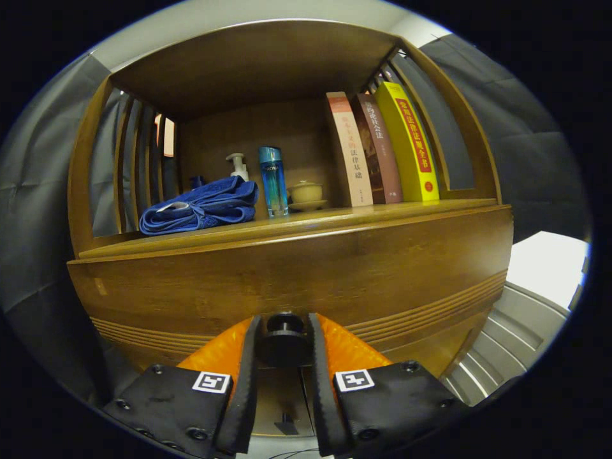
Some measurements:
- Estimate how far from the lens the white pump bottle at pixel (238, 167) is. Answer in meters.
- I'd estimate 0.487 meters.
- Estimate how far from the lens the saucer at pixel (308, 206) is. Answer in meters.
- I'd estimate 0.461 meters.
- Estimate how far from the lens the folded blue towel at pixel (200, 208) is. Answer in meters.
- I'd estimate 0.267 meters.
